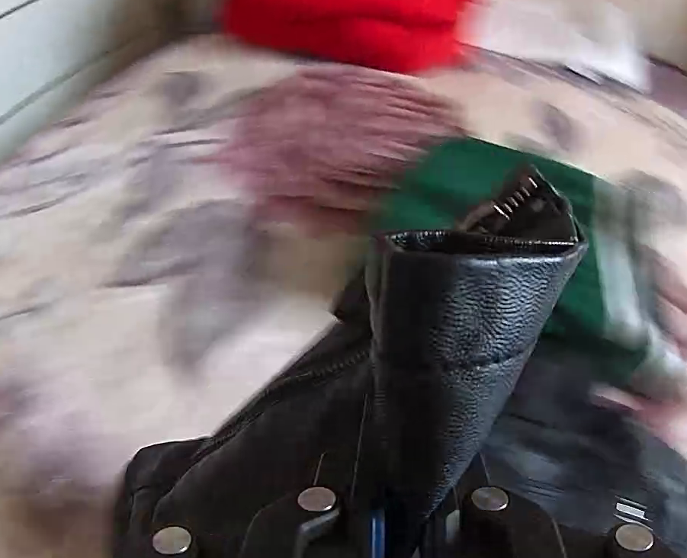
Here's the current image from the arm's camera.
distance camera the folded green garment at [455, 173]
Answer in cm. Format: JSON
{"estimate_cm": 60.3}
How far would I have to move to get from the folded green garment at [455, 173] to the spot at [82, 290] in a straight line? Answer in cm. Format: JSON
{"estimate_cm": 51.3}
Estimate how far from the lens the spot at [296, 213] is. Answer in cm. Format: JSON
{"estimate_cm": 65.4}
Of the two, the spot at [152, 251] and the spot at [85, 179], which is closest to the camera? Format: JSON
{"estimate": "spot at [152, 251]"}
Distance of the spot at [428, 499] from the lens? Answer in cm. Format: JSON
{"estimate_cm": 7.4}
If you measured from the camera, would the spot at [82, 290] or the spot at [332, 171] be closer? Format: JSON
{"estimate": "spot at [82, 290]"}
